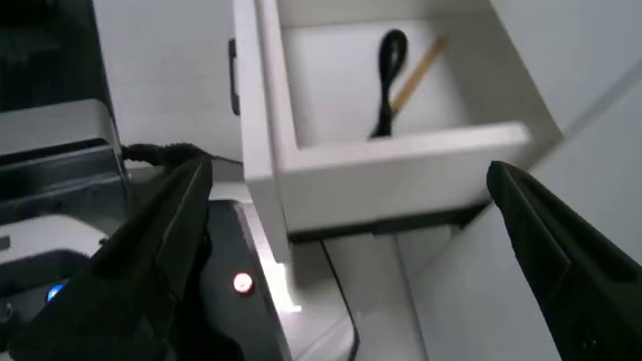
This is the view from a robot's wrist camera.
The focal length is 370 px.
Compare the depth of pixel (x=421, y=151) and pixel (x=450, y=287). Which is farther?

pixel (x=450, y=287)

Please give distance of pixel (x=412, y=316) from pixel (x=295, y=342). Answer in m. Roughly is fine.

0.20 meters

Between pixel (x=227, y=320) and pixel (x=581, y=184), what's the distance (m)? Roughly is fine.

0.49 meters

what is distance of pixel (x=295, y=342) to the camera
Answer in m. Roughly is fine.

0.55 meters

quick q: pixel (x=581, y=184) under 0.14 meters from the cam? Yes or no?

no

